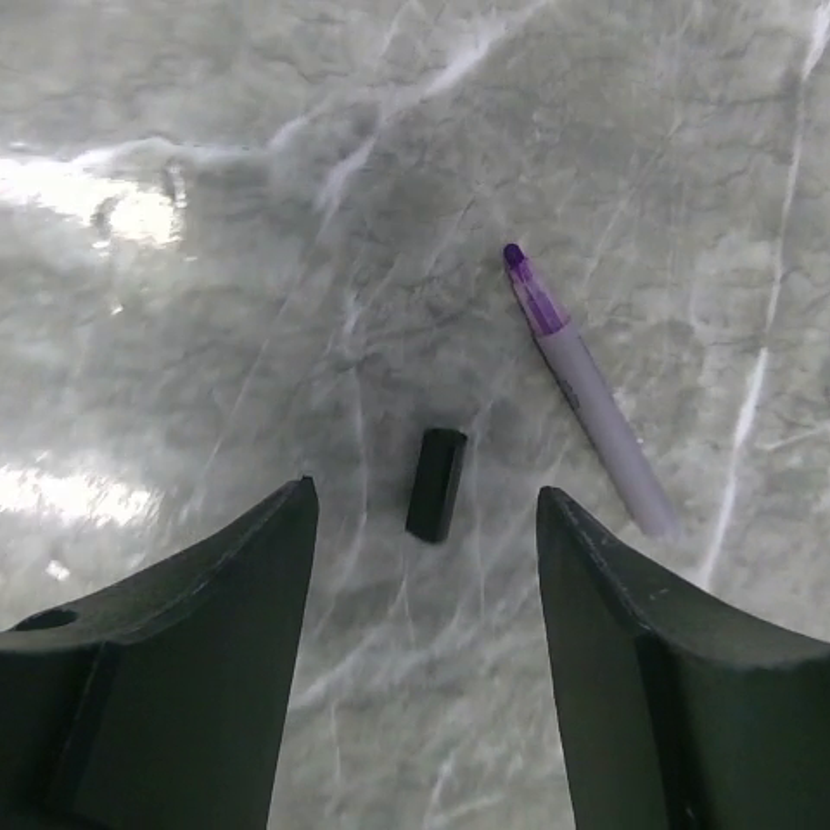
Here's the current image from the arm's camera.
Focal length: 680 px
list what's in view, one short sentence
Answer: A purple pen or marker, a small black bar-shaped object and two dark gripper fingers over a grey marbled surface.
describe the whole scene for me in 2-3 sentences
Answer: The camera looks down at a grey marbled surface with white veins and bright glare on the left side. A purple pen or marker lies diagonally right of center, and a short black bar-shaped piece sits near the middle. Two dark gripper fingers reach in from the bottom corners.
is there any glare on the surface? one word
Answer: Yes
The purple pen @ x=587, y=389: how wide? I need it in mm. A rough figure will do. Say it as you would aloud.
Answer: eleven millimetres
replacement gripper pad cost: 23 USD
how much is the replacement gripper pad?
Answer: The replacement gripper pad costs 23 USD.
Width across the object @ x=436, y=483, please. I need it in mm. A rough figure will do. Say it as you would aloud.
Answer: twelve millimetres
